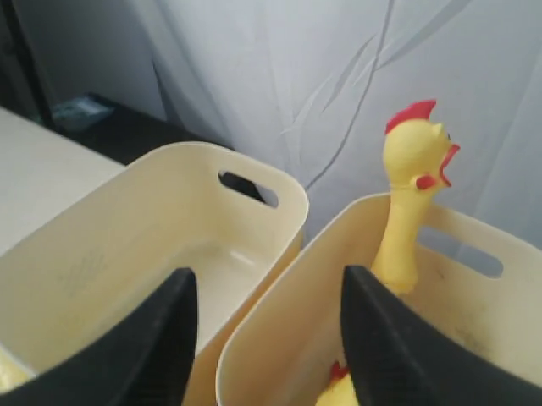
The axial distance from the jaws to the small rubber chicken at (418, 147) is 223 millimetres.
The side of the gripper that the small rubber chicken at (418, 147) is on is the right.
